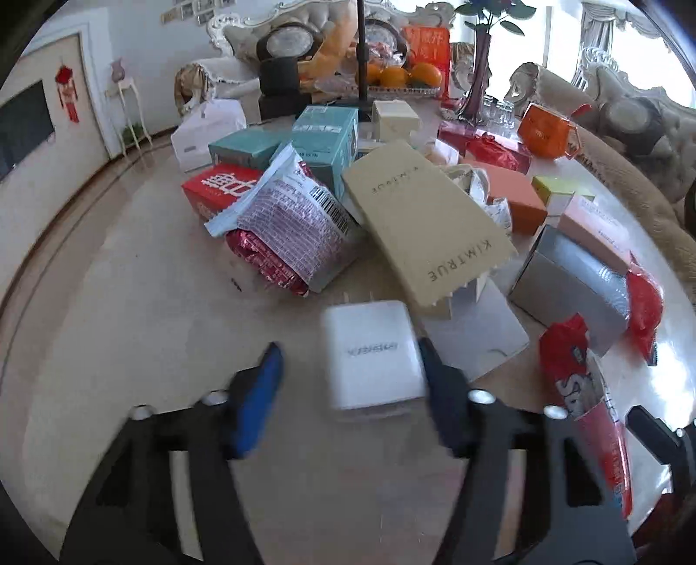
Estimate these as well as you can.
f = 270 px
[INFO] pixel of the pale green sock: No pale green sock visible.
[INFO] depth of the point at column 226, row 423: 7 cm.
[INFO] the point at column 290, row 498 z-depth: 8 cm.
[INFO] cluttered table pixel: column 144, row 313
